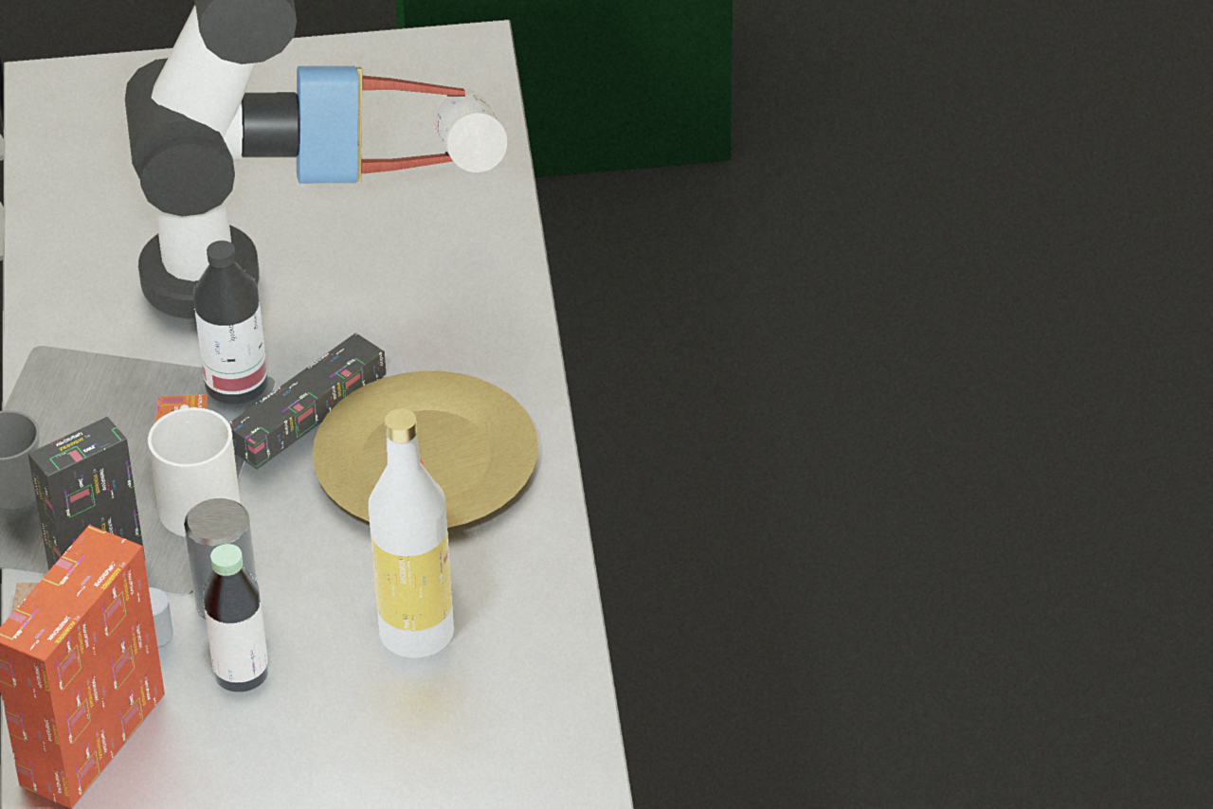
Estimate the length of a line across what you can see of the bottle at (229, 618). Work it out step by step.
True size: about 5.4 cm
Edge pixels: (207, 621), (261, 614)
Size in the image = sqrt((261 - 207)^2 + (621 - 614)^2) = 54 px
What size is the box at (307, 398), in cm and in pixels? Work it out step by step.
True size: about 20.2 cm
Edge pixels: (234, 451), (379, 347)
Size in the image = sqrt((379 - 234)^2 + (451 - 347)^2) = 178 px
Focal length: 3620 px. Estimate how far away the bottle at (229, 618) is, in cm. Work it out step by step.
Distance from the camera = focal length * true size / size in the image = 3620 * 5.4 / 54 = 362.0 cm
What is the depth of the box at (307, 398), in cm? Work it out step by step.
Distance from the camera = focal length * true size / size in the image = 3620 * 20.2 / 178 = 410.8 cm
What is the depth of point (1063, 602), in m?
4.878
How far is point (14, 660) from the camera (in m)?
3.406
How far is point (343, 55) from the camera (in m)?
4.366
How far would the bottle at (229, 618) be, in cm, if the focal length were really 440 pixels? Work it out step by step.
Distance from the camera = focal length * true size / size in the image = 440 * 5.4 / 54 = 44.0 cm
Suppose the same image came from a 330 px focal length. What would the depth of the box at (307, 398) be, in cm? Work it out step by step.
Distance from the camera = focal length * true size / size in the image = 330 * 20.2 / 178 = 37.4 cm
